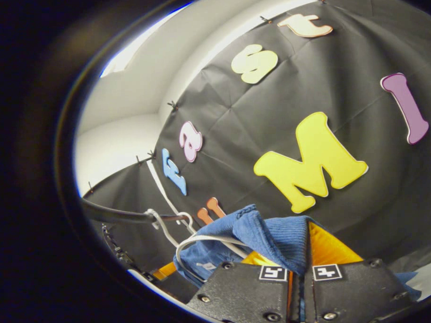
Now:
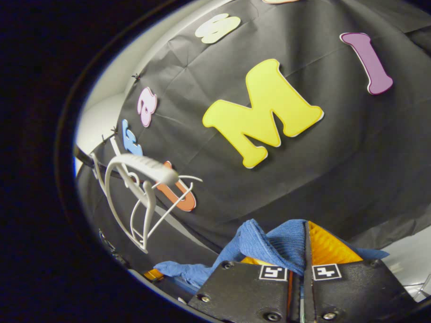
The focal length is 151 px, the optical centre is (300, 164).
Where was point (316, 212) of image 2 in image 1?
[355, 248]
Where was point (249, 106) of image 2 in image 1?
[300, 160]
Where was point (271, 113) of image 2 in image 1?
[321, 168]
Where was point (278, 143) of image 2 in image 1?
[325, 194]
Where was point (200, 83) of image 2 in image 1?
[248, 129]
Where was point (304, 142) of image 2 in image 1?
[349, 192]
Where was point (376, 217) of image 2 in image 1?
[407, 249]
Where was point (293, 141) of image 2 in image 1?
[339, 192]
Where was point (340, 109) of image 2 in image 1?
[383, 162]
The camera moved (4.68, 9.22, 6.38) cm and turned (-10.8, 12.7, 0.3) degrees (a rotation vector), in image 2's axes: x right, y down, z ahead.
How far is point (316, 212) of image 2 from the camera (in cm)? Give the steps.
Same point in image 1: (355, 248)
Lens distortion: too large to triangulate
Depth ≈ 63.1 cm
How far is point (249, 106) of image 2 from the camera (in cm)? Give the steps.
Same point in image 1: (300, 160)
Lens distortion: too large to triangulate
Depth ≈ 42.2 cm
